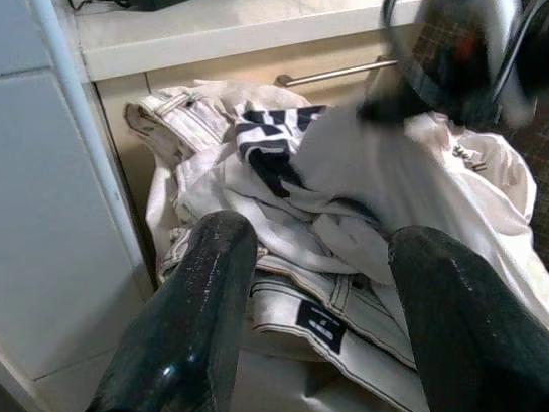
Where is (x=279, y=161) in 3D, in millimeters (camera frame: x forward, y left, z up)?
(356, -5, 38)

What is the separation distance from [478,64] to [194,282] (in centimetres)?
23.2

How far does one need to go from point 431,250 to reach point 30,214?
0.960 feet

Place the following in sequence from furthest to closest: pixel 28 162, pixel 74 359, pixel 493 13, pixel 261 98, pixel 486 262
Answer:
pixel 261 98, pixel 74 359, pixel 28 162, pixel 493 13, pixel 486 262

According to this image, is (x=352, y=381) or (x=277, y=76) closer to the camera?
(x=352, y=381)

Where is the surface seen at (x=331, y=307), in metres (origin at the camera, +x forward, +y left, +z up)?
(0.282, -0.040, -0.070)

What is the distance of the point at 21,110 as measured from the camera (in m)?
0.25

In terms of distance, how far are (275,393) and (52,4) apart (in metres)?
0.30

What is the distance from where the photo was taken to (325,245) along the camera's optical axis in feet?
1.02

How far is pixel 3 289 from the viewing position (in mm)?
311

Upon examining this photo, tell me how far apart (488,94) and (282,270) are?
0.17 m

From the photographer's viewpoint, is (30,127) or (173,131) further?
(173,131)

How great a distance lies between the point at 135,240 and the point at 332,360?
0.641 ft

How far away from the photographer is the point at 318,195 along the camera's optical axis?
1.093ft

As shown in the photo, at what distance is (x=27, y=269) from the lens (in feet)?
1.03

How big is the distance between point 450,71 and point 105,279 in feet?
1.03

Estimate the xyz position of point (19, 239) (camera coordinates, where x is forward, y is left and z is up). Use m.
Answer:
(0.298, 0.183, -0.024)

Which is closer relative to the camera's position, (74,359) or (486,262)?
(486,262)

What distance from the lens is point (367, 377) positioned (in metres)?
0.28

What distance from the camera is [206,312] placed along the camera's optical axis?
63 mm

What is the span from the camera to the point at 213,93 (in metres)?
0.46

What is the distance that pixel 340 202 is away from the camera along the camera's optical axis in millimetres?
327

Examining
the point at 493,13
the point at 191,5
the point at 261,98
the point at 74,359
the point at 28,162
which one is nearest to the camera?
the point at 493,13
